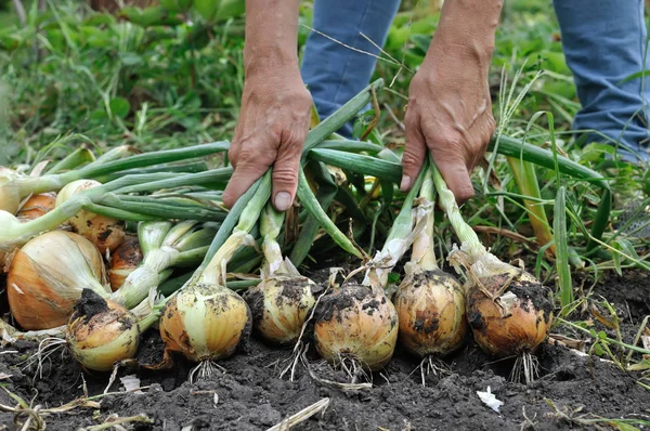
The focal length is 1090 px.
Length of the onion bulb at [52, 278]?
Approximately 10.1 cm
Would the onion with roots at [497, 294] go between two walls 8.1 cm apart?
Yes
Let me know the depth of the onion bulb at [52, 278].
Approximately 103.2 cm
